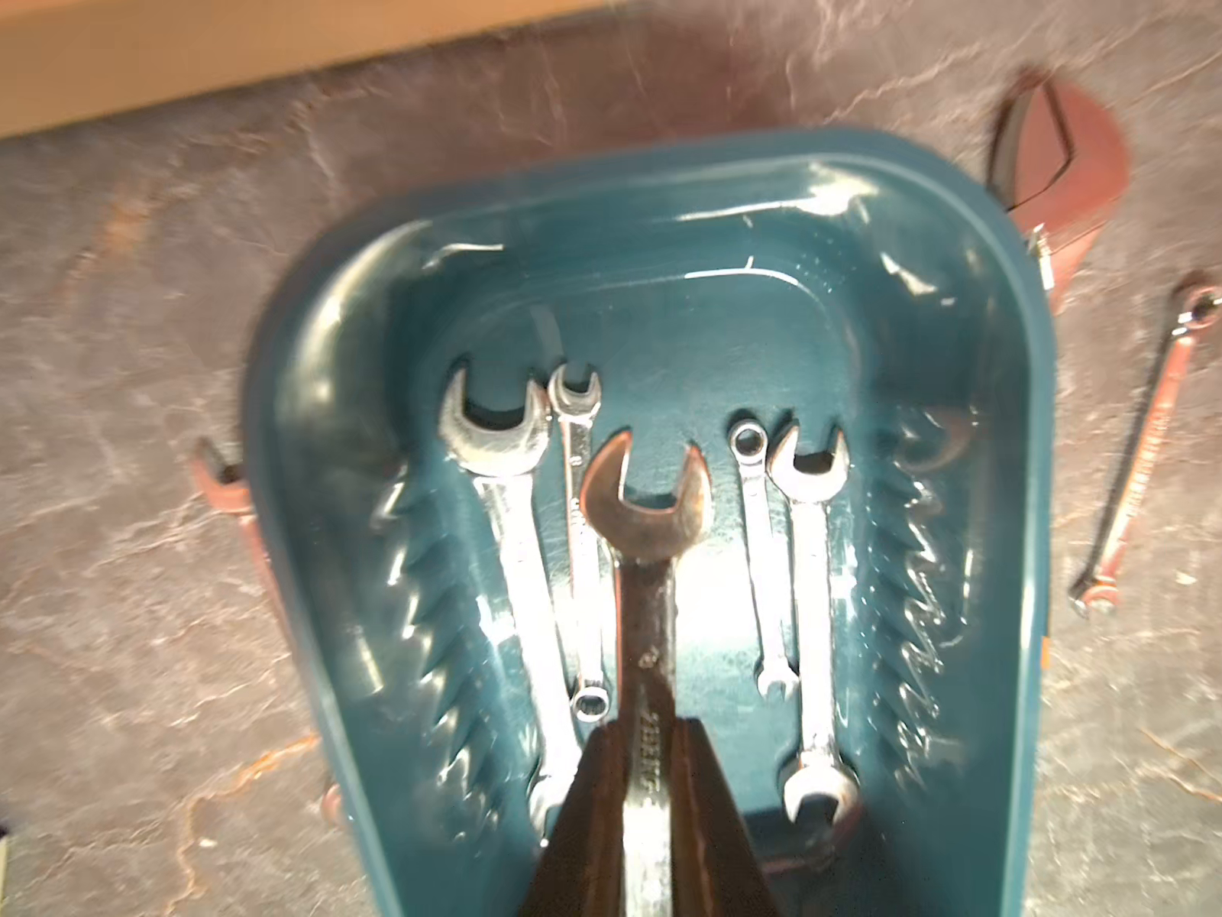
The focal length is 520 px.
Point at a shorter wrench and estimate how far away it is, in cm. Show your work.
Position in the image: (746, 437)
Endpoints: (747, 419), (777, 684)
Size in the image = √((777 - 747)² + (684 - 419)²) = 267 px
True size ≈ 9.4 cm
Distance = focal length × true size / size in the image = 520 × 9.4 / 267 = 18.3 cm
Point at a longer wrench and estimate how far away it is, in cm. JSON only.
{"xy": [502, 456], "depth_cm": 16.3}
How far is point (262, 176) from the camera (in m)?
0.149
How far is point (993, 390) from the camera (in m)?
0.114
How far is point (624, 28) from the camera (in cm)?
14.3
